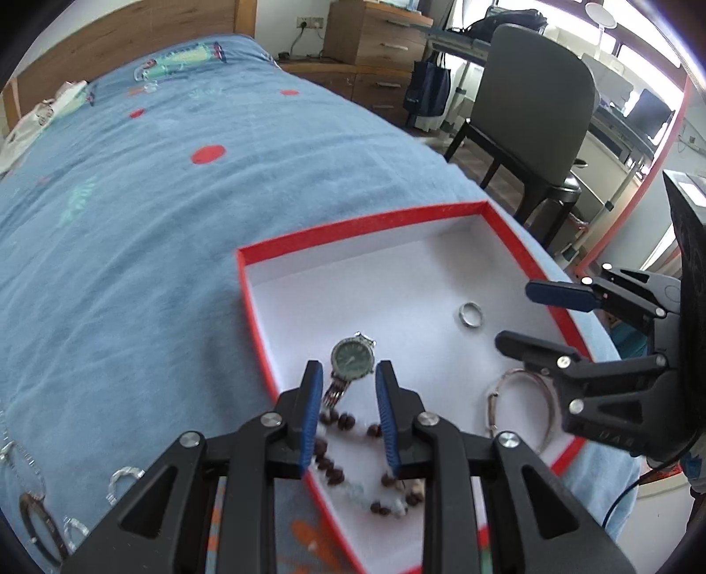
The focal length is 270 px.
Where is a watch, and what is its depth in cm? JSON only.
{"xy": [351, 355], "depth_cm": 14.2}
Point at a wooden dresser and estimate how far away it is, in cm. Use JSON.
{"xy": [386, 74], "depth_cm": 115.7}
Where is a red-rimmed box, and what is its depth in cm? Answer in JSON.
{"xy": [396, 276], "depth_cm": 19.5}
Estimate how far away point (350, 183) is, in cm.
24.5
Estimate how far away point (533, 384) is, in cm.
16.6
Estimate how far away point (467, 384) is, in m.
0.162
